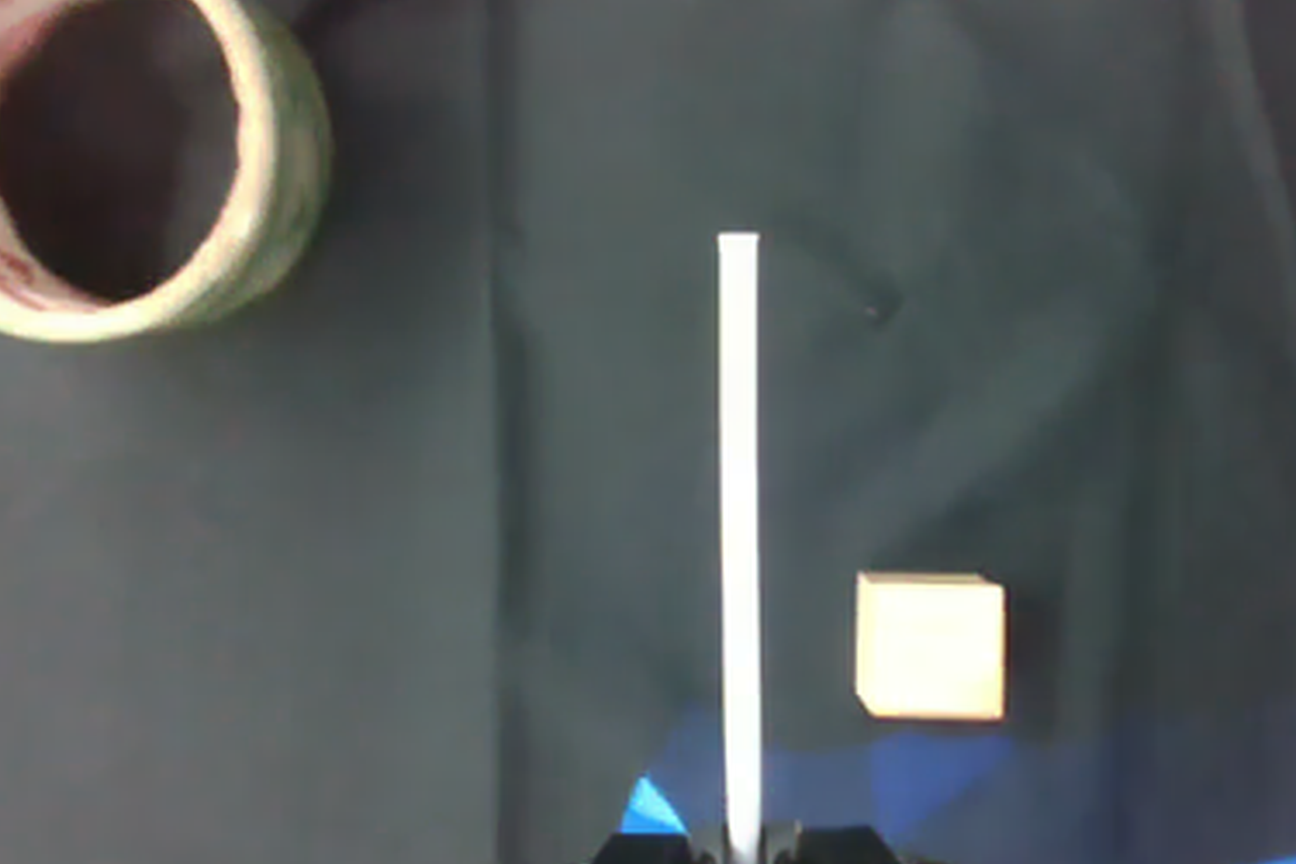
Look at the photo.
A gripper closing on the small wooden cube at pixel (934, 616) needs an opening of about 3.3 cm.
